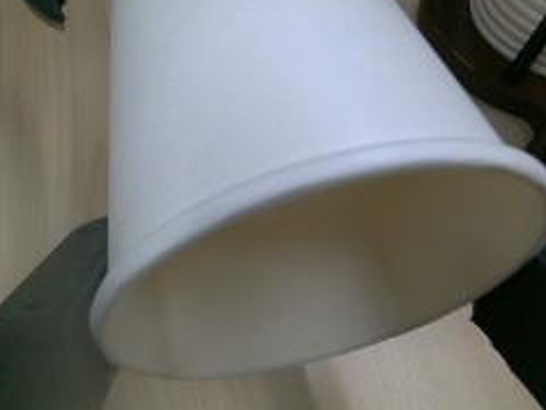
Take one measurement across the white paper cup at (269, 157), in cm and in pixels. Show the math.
True size ≈ 5.4 cm
Endpoints: (111, 157), (533, 157)
Size in the image = 533 - 111 = 422 px
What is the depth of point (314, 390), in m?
0.155
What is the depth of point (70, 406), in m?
0.067
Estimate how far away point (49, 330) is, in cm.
6.3
